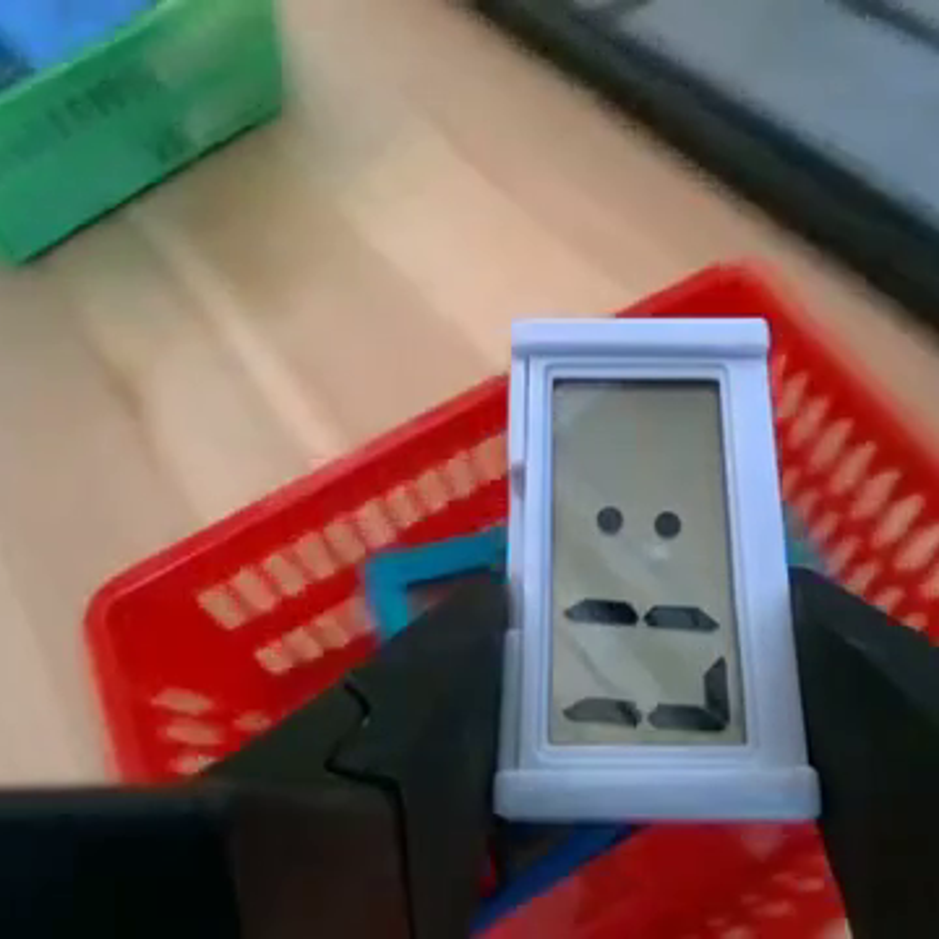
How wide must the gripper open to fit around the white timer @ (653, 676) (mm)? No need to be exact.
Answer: 33 mm
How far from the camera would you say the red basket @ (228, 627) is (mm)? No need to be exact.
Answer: 177 mm
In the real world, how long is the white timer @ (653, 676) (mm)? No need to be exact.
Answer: 61 mm
